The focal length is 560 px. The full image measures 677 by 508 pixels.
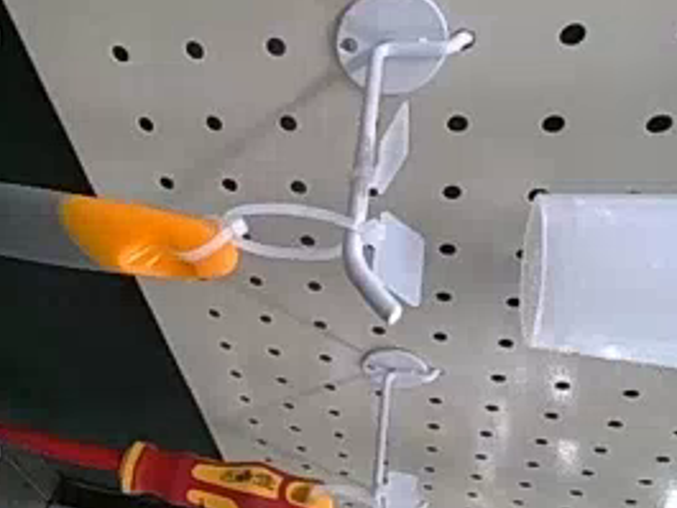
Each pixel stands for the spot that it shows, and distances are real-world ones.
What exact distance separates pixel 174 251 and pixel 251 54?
0.291 feet

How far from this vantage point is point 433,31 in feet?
0.541

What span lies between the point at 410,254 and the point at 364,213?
14 millimetres

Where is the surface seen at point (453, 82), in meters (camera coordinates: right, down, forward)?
(0.035, -0.054, 0.179)

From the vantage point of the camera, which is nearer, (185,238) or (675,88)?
(185,238)

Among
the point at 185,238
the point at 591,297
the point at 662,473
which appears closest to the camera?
the point at 591,297

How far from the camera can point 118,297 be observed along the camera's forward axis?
1.048 ft

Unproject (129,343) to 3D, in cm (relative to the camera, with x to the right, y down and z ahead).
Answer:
(-14.0, 6.0, 35.6)

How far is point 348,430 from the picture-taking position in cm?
35.3

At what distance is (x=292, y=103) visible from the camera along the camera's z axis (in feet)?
0.629

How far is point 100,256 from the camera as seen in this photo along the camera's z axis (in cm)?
12.3

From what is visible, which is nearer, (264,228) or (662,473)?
(264,228)

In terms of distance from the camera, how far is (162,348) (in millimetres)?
352

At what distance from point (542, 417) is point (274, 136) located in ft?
0.682

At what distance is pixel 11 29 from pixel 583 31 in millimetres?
201

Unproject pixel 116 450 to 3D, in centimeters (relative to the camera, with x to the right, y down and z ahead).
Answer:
(-11.1, 9.8, 26.4)

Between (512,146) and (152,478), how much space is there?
0.212m

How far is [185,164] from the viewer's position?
21.9 cm

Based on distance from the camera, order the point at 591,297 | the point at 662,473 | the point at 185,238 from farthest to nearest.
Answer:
the point at 662,473, the point at 185,238, the point at 591,297

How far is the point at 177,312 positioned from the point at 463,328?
0.485ft

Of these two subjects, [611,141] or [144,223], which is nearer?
[144,223]

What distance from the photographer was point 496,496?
1.255 ft

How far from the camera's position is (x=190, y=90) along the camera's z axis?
0.194 meters
